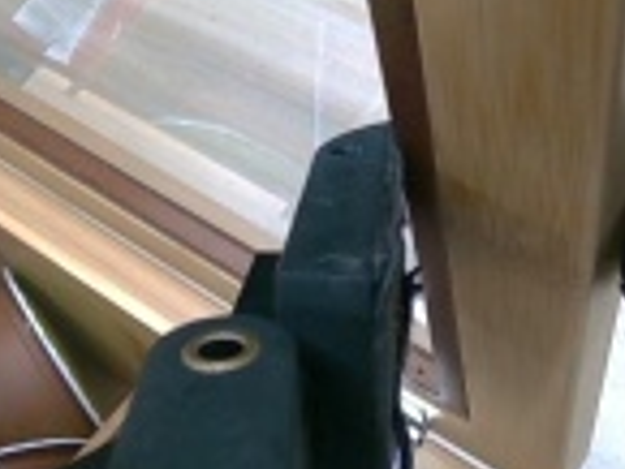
Depth-wise, pixel (489, 449) or pixel (209, 372): which comes first?
pixel (209, 372)
Depth-wise, pixel (609, 118) or pixel (510, 329): which comes first?
pixel (609, 118)
Depth-wise, pixel (540, 410) or pixel (290, 380): which comes first?
pixel (290, 380)
Is distance camera to pixel (493, 79) smaller than 3 centimetres? Yes or no?
no
Tell me the distance between pixel (489, 449) and pixel (493, 79). Report lengths in centimeters. Number only.
10.2
I'd like to know the distance between pixel (609, 118) and pixel (290, 380). Report lengths in centimeters. Number only.
3.2
Kindly provide the distance between pixel (209, 372) and pixel (540, 410). Report lengths in centimeters. Number only.
6.9
